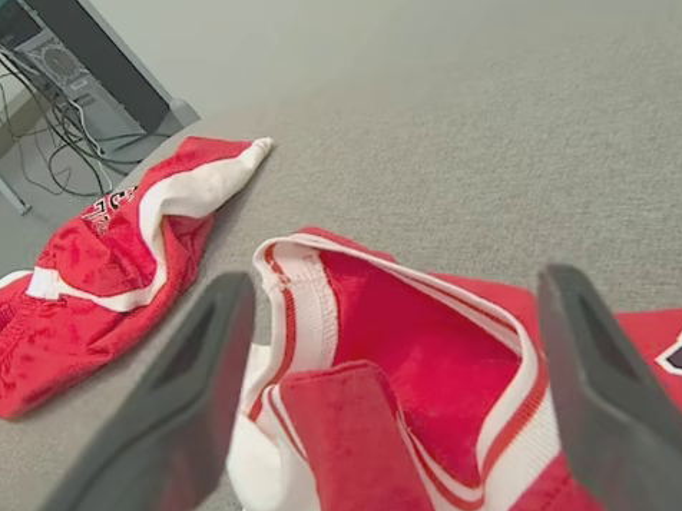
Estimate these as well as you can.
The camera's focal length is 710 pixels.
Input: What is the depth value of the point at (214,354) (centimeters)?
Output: 8.8 centimeters
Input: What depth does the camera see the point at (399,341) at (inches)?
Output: 9.2 inches
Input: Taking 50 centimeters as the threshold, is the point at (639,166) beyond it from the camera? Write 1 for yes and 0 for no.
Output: 0
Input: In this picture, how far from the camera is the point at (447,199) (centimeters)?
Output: 32.1 centimeters
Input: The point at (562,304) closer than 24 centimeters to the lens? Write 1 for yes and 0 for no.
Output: 1
